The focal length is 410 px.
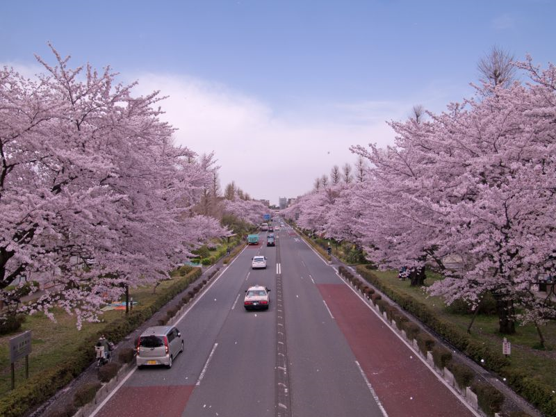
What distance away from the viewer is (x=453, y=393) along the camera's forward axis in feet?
42.1

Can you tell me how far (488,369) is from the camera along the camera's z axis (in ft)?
45.8

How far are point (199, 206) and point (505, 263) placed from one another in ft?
160

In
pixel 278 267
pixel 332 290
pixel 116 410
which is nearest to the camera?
pixel 116 410

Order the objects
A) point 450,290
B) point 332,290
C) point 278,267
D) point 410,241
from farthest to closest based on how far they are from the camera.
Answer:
point 278,267, point 332,290, point 410,241, point 450,290

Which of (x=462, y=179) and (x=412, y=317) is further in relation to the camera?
(x=412, y=317)

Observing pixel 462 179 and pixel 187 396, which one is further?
pixel 462 179

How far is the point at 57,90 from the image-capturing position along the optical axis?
13.8 meters

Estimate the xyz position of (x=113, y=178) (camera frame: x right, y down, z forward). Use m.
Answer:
(-5.55, -1.02, 13.84)

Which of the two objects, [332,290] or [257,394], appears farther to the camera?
[332,290]

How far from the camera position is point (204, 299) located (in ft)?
96.3

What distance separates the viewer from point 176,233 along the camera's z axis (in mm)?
18062

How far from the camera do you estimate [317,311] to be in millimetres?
25000

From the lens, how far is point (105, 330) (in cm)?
1753

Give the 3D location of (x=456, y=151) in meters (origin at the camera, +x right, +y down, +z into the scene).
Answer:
(6.93, -2.23, 15.95)

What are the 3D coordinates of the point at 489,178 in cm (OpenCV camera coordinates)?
(827, -115, 1603)

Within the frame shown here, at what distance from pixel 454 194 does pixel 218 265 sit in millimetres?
36923

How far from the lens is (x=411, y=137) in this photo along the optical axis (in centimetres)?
1994

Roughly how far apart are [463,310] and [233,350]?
13424 millimetres

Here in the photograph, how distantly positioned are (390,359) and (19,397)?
40.8 feet

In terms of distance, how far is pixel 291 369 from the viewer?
15109 mm

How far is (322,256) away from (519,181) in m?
44.1

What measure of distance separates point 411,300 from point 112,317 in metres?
17.2
